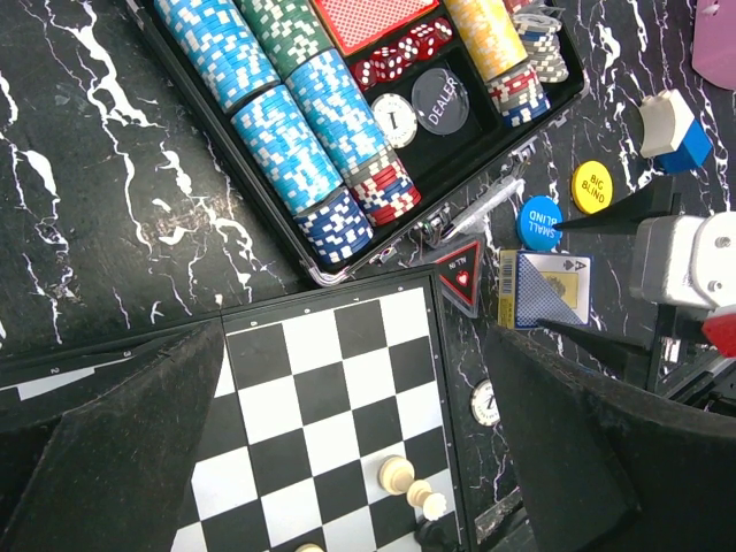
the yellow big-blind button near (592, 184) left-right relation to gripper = right
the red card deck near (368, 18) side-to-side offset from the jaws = right: 7 mm
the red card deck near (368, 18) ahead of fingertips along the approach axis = 247 mm
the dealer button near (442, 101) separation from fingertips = 258 mm
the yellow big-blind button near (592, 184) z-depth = 425 mm
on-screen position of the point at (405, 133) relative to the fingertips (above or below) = above
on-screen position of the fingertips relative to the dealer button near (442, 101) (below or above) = below
